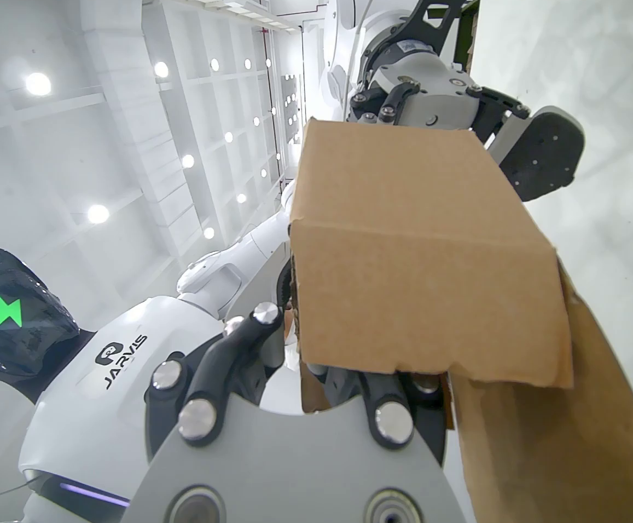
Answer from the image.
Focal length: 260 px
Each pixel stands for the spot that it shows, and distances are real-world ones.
distance between point (65, 157) and point (282, 139) ... 4.92 meters
measured depth of point (118, 208) ... 3.74 meters
point (129, 55) distance from lens ... 3.24 meters
lens-to-point (505, 266) distance ... 0.07 meters
point (340, 126)–point (118, 208) distance ... 4.80 meters
camera depth of point (340, 126) ... 0.12 meters
depth reading for point (65, 157) ... 3.07 meters
sensor-to-point (193, 93) distance ... 4.25 meters
